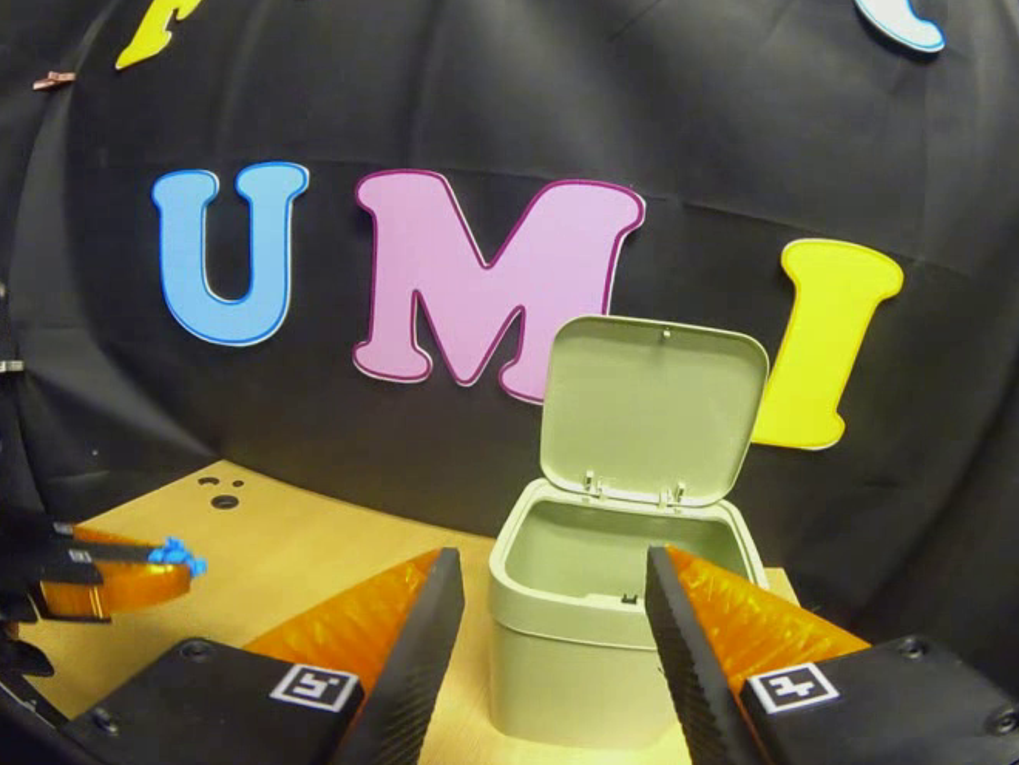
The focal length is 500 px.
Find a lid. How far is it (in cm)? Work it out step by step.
Location: (653, 380)
Edge pixels: (546, 399), (754, 424)
Span in pixels = sqrt((754 - 546)**2 + (424 - 399)**2) = 209 px
Physical span ~ 18.6 cm
Depth = focal length * physical span / span in pixels = 500 * 18.6 / 209 = 44.5 cm
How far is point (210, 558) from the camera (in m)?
0.54
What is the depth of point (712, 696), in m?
0.07
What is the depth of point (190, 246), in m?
0.57
